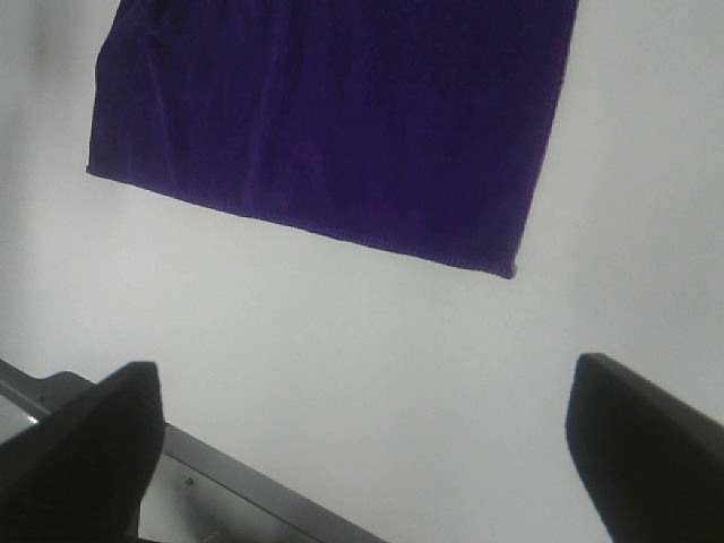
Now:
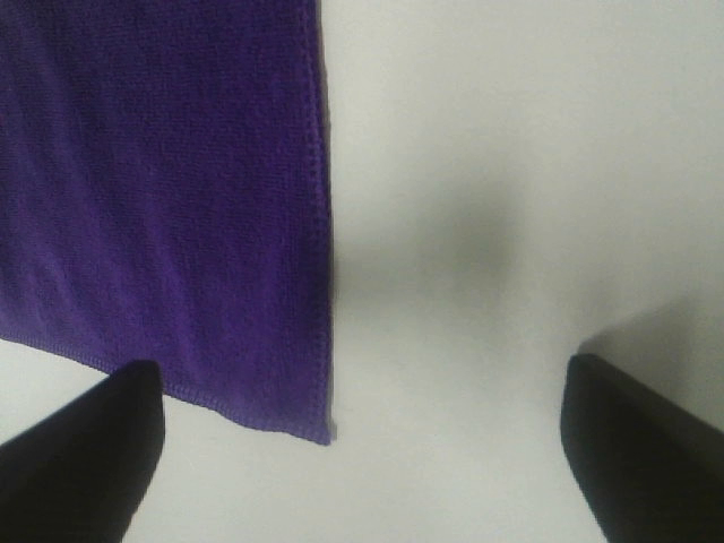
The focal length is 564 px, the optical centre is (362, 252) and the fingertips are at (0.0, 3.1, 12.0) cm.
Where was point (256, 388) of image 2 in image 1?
[469, 241]
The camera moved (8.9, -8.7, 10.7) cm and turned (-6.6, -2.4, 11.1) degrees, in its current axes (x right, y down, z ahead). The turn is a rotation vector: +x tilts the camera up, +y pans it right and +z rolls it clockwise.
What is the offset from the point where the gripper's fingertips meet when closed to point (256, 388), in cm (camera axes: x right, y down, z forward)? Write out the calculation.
In image 1: (469, 241)
Lens distortion: small
Corrected for the turn = (469, 241) rotated by (6.6, 2.4, -11.1) degrees = (484, 152)
Shift in y = 152 − 388 = -236 px
Pixels from centre = 152 − 252 = -100 px
Depth = (focal length × move down − pixels from centre × move ahead) ÷ shift = (564 × (-8.7) − (-100) × 10.7) ÷ (-236) = (-4906.8 − (-1070)) ÷ (-236) = -3836.8 ÷ (-236) = 16.3 cm
Right of the camera = (x − centre x) × depth ÷ focal length = (256 − 362) × 16.3 ÷ 564 = -3.1 cm
Down from the camera = (y − centre y) × depth ÷ focal length = (388 − 252) × 16.3 ÷ 564 = 3.9 cm
From the fingertips = (right, down, depth) − fingertips = (-3.1, 3.9, 16.3) − (0.0, 3.1, 12.0) = (-3.1, 0.8, 4.3) cm
Would closing now pinch that exact spot? no
